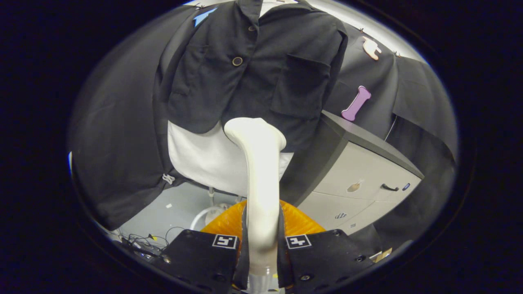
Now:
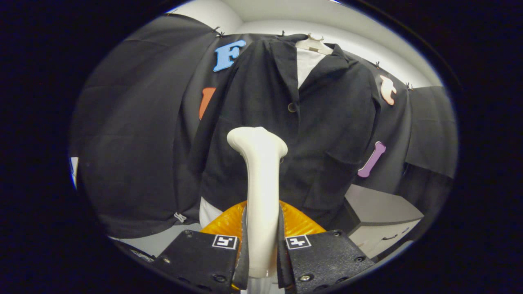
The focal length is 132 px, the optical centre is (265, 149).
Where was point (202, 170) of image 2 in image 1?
[171, 93]
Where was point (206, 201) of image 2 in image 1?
[172, 120]
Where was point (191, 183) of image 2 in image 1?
hidden
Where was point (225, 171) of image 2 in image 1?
[189, 83]
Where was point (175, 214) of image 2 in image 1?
[163, 175]
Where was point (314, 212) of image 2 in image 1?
[281, 119]
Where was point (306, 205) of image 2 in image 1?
[270, 108]
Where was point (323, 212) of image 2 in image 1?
[293, 121]
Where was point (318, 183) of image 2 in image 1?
[280, 84]
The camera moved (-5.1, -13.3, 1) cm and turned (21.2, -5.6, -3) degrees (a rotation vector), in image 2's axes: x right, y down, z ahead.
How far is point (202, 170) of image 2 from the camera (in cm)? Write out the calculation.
Match in image 1: (171, 93)
Lens distortion: too large to triangulate
Depth ≈ 29.8 cm
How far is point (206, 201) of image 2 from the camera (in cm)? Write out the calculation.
Match in image 1: (172, 120)
Lens distortion: too large to triangulate
Depth ≈ 27.4 cm
